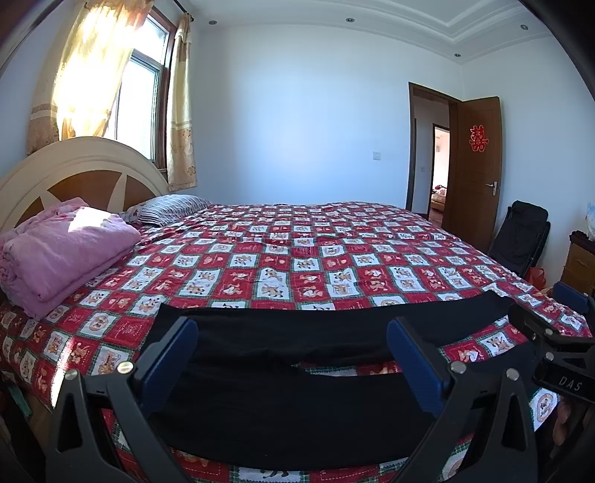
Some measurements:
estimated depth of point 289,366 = 30.6 centimetres
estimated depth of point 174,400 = 23.2 centimetres
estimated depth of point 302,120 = 212.8 centimetres
